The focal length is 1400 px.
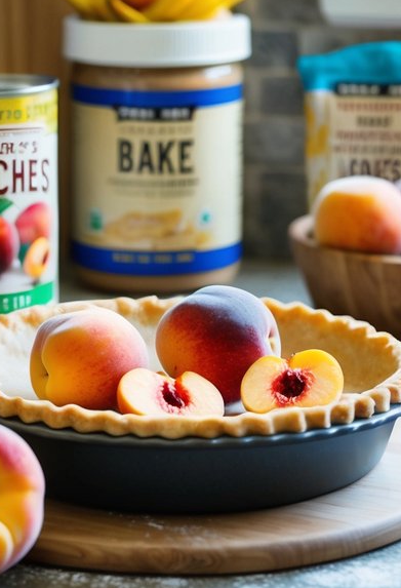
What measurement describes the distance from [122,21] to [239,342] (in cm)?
55

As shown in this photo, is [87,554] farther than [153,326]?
No

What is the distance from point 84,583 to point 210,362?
18cm

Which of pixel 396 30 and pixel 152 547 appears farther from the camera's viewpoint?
pixel 396 30

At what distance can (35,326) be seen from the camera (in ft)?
3.48

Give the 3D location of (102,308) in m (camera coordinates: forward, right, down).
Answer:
(1.05, -0.07, 0.01)

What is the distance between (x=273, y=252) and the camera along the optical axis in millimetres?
1633

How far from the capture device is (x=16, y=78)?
1.29 m

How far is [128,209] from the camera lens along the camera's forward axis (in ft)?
4.63

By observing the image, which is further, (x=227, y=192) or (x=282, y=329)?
(x=227, y=192)

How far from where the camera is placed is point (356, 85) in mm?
1414

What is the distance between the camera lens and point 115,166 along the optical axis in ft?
4.61

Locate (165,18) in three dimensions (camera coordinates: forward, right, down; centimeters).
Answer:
(138, -3, -27)

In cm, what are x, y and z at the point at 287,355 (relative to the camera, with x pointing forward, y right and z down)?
(108, 7, 5)

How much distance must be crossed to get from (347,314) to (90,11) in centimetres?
42

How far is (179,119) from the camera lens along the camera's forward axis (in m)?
1.38

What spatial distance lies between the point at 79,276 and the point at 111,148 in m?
0.17

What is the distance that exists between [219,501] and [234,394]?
8 cm

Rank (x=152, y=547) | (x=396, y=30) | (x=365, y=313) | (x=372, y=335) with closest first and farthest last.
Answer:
(x=152, y=547), (x=372, y=335), (x=365, y=313), (x=396, y=30)

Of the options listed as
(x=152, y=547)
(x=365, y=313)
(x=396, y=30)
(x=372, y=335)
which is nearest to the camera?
(x=152, y=547)

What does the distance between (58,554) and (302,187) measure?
0.81 meters

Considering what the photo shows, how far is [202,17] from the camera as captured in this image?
4.59ft

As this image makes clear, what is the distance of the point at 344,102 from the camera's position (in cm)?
142
